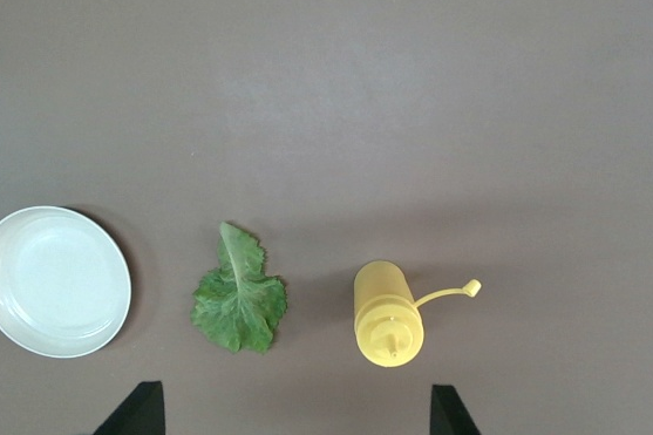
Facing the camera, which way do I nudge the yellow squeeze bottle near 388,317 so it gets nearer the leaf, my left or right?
right

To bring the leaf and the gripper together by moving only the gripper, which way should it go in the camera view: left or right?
left

